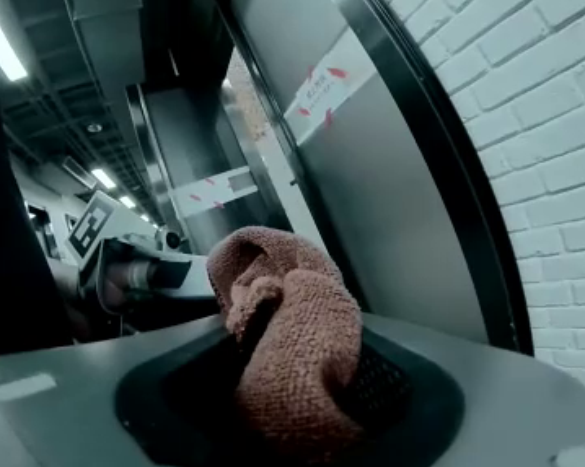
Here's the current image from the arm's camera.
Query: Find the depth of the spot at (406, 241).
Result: The depth is 0.922 metres.
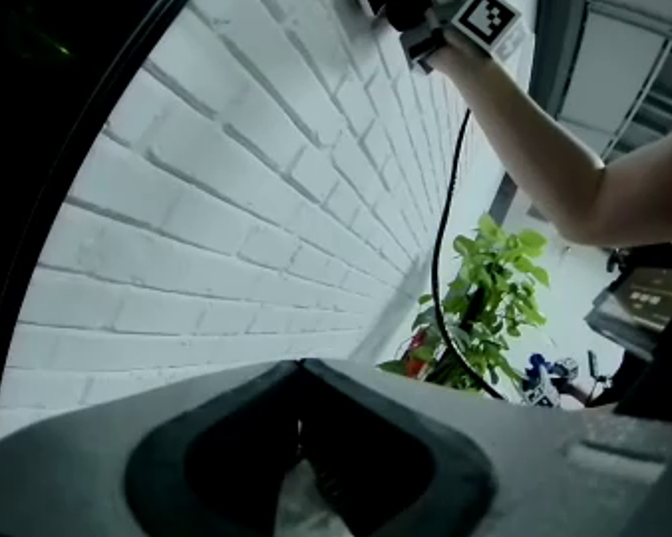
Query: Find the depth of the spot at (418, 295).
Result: The depth is 1.783 metres.
